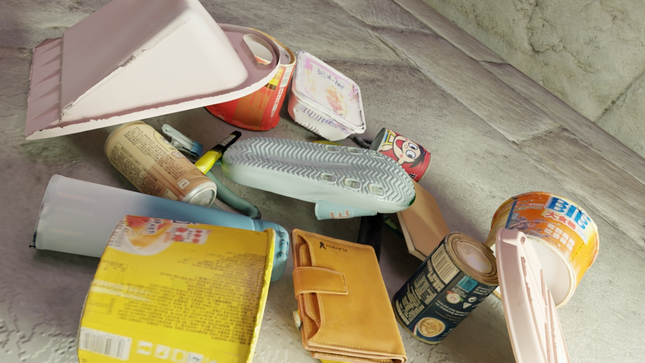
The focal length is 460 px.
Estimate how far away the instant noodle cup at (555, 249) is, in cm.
65.6
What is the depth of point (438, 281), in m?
0.48
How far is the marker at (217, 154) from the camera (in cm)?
57.4
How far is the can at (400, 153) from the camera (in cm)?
78.3
